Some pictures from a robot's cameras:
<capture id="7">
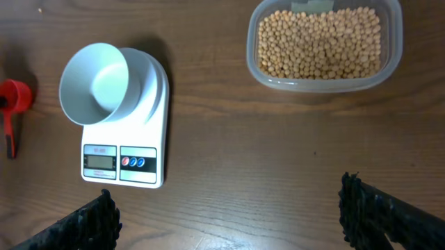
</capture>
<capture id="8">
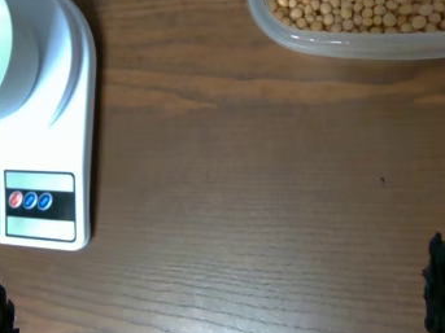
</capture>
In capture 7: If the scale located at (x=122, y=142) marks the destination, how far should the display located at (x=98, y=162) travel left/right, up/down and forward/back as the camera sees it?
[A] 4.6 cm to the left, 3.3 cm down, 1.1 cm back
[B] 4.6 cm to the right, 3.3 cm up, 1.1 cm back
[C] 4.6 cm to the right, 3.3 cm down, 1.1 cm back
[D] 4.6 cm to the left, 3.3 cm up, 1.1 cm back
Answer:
[B]
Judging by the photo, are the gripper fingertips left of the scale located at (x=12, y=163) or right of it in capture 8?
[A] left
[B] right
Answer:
[B]
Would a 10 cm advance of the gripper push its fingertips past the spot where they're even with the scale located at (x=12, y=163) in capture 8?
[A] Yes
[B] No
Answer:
[B]
